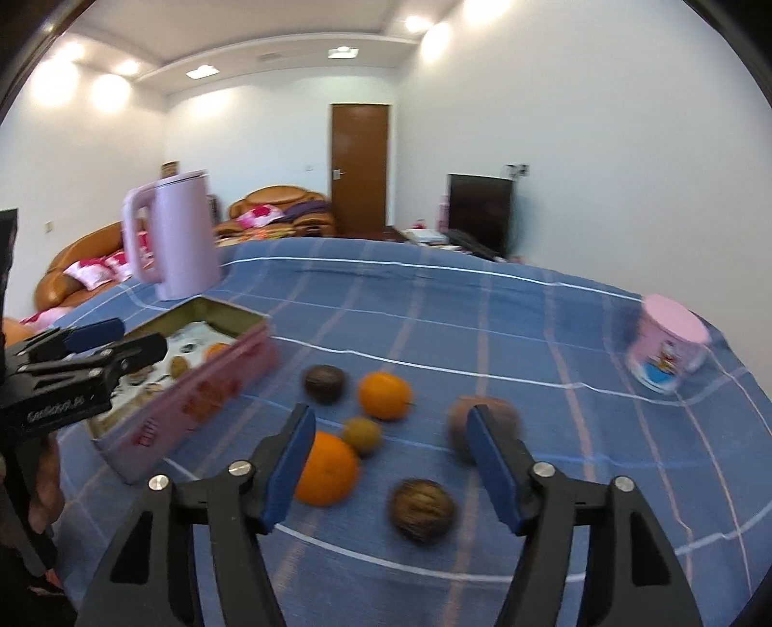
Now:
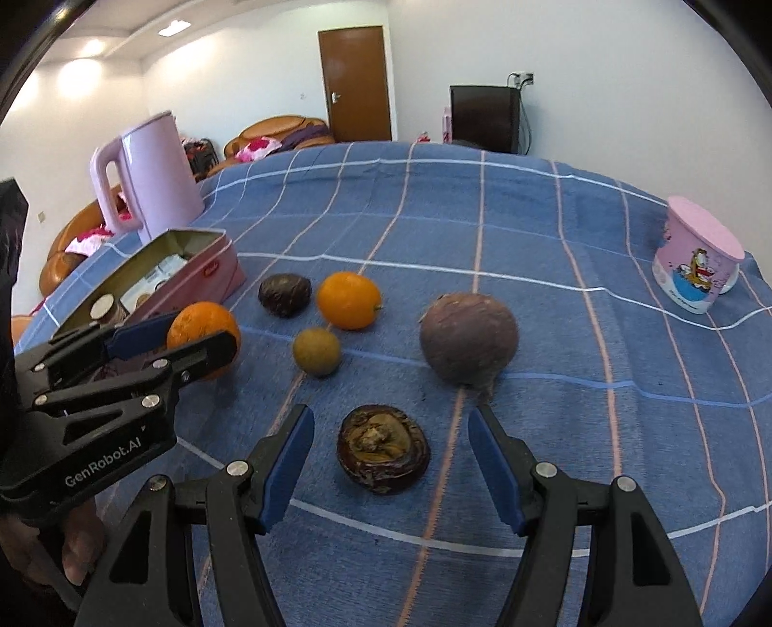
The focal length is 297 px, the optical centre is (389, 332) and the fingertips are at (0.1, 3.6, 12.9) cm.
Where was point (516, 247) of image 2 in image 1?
[515, 351]
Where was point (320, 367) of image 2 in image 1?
[365, 449]
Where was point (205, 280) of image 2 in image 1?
[246, 359]
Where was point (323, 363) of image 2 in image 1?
[368, 446]
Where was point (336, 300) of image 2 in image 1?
[374, 395]
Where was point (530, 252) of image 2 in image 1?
[526, 356]
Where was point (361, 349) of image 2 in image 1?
[395, 436]
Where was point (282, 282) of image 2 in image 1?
[322, 373]
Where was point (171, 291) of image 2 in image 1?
[215, 365]
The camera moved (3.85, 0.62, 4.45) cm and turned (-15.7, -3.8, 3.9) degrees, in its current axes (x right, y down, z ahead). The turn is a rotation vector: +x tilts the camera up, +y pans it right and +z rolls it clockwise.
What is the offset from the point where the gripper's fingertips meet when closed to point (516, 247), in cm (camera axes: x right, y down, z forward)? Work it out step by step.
Same point in image 1: (515, 351)
Lens distortion: too large to triangulate
Depth ≈ 24.4 cm
Right of the camera ≈ 11.5 cm
Down from the camera ≈ -7.7 cm
Offset = (right, down, depth) − fingertips = (11.5, -7.7, 24.4) − (0.1, 3.6, 12.9) = (11.4, -11.3, 11.5) cm
Between the fingers? no
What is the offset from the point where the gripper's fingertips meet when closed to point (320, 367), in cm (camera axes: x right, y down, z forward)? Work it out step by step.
Same point in image 1: (365, 449)
Lens distortion: small
With the camera's turn undone = (365, 449) rotated by (15.7, 3.8, -3.9) degrees = (391, 363)
Disparity in x = 391 − 320 = 71 px
Pixels from centre = 391 − 389 = 2 px
Depth = (focal length × move right − pixels from centre × move ahead) ÷ disparity = (297 × 3.85 − 2 × 4.45) ÷ 71 = (1143.45 − 8.9) ÷ 71 = 1134.55 ÷ 71 = 16.0 cm
Right of the camera = (x − centre x) × depth ÷ focal length = (320 − 389) × 16.0 ÷ 297 = -3.7 cm
Down from the camera = (y − centre y) × depth ÷ focal length = (367 − 332) × 16.0 ÷ 297 = 1.9 cm
Offset = (right, down, depth) − fingertips = (-3.7, 1.9, 16.0) − (0.1, 3.6, 12.9) = (-3.8, -1.7, 3.1) cm
Between the fingers? no
